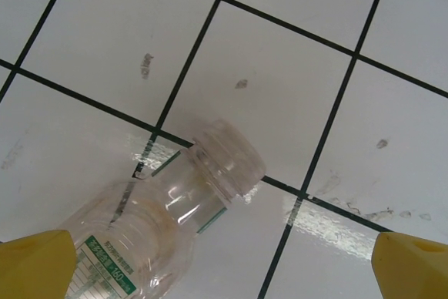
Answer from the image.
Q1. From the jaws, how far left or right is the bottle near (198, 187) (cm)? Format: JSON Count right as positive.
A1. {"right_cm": -1.5}

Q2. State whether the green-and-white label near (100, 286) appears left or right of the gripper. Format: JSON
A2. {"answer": "left"}

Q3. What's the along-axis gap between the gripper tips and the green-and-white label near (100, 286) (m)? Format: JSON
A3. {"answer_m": 0.015}

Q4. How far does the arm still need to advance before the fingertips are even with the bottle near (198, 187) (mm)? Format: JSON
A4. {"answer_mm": 85}

